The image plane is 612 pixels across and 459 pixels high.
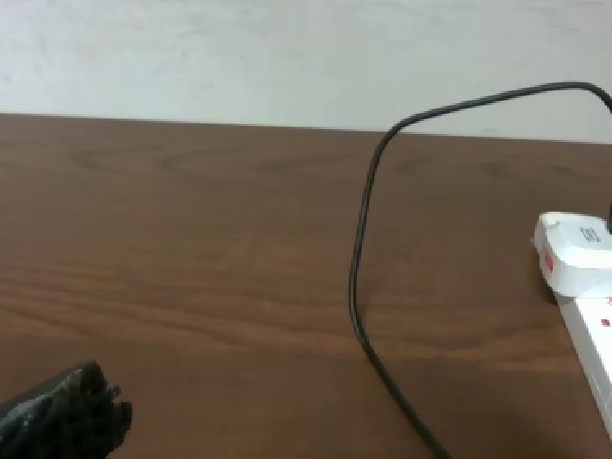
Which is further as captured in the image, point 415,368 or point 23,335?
point 23,335

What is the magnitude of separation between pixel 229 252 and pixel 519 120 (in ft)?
1.233

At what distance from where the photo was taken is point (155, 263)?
400 millimetres

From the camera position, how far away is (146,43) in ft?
1.989

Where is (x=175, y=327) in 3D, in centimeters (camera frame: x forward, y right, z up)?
(34.5, -8.0, -6.1)

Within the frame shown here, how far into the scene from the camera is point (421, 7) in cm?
53.5

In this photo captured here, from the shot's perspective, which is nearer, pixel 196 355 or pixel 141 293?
pixel 196 355

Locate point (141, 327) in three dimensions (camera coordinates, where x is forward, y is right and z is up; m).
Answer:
(0.347, -0.102, -0.061)

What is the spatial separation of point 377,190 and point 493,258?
0.131 m

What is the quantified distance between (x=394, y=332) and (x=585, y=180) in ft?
0.925

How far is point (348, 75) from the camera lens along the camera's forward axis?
58.7cm

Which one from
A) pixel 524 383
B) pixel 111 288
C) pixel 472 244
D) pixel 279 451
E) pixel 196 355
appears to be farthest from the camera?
pixel 472 244

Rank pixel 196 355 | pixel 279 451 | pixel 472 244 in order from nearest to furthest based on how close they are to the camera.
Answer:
1. pixel 279 451
2. pixel 196 355
3. pixel 472 244

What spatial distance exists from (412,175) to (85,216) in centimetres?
28.9

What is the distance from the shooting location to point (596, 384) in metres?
0.282

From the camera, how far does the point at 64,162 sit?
1.806 feet

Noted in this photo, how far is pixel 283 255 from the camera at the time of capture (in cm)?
40.4

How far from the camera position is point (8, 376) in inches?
12.56

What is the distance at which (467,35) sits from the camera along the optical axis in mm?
541

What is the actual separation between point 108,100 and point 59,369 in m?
0.414

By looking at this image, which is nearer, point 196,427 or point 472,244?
point 196,427

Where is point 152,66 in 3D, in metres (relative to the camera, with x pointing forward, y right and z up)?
(0.619, -0.172, 0.186)

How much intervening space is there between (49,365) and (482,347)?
0.837 feet
